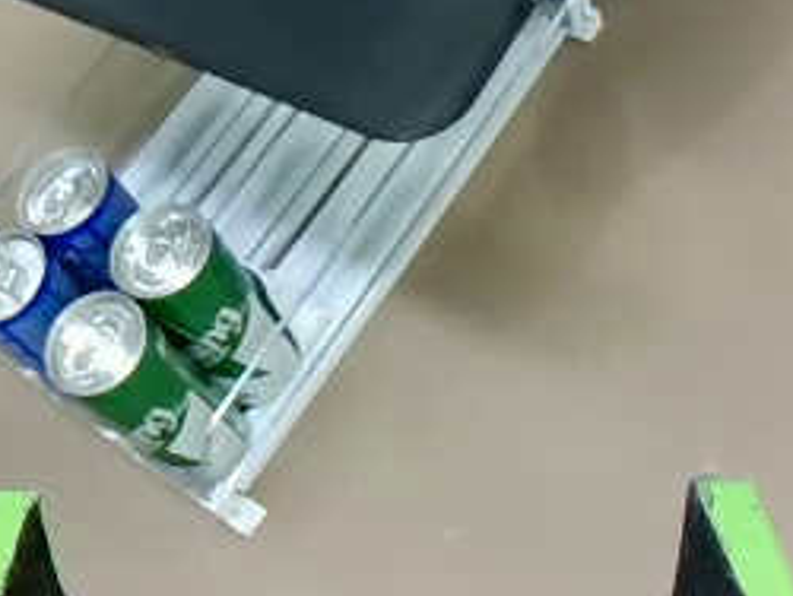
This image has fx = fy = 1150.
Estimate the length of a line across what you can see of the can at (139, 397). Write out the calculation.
Physical size: about 4.7 cm
Opposite edges: (111, 426), (180, 356)
Size in pixels = sqrt((180 - 111)^2 + (426 - 356)^2) = 98 px
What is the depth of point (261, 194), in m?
0.701
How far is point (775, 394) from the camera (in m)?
0.551
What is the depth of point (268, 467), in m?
0.602
